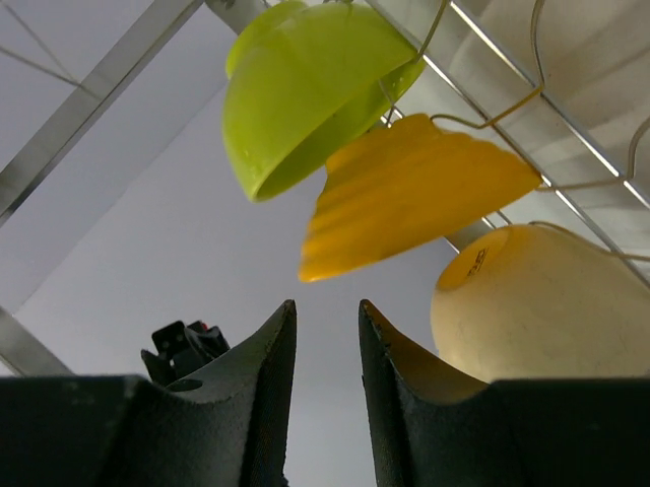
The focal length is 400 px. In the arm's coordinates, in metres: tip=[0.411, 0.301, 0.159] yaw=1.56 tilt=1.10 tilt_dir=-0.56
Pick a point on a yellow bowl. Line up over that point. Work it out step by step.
Yellow bowl: at (406, 193)
Going straight down, the gripper lands at: (627, 19)
Offset right in the picture: about -0.005 m
Offset up in the picture: about -0.025 m
Picture right, in the arm's axes = (cos(yaw), sin(yaw)) = (cos(1.56), sin(1.56)) = (0.011, 1.000)
Picture up, in the arm's axes = (-sin(yaw), cos(yaw)) = (-1.000, 0.011)
Move = offset right * picture right + offset up * picture up = -0.005 * (0.011, 1.000) + (-0.025) * (-1.000, 0.011) = (0.025, -0.005) m
New position = tip + move = (0.411, 0.301) + (0.025, -0.005) = (0.436, 0.296) m
Length of the move = sqrt(0.025^2 + (-0.005)^2) = 0.025 m
Lined up already (within 0.02 m)? 0.025 >= 0.02, so no
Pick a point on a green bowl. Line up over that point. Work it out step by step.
Green bowl: at (305, 91)
Going straight down, the gripper lands at: (627, 19)
Offset right in the picture: about -0.063 m
Offset up in the picture: about -0.022 m
Picture right, in the arm's axes = (cos(yaw), sin(yaw)) = (cos(1.56), sin(1.56)) = (0.011, 1.000)
Picture up, in the arm's axes = (-sin(yaw), cos(yaw)) = (-1.000, 0.011)
Move = offset right * picture right + offset up * picture up = -0.063 * (0.011, 1.000) + (-0.022) * (-1.000, 0.011) = (0.021, -0.063) m
New position = tip + move = (0.411, 0.301) + (0.021, -0.063) = (0.432, 0.238) m
Length of the move = sqrt(0.021^2 + (-0.063)^2) = 0.066 m
Lined up already (within 0.02 m)? 0.066 >= 0.02, so no
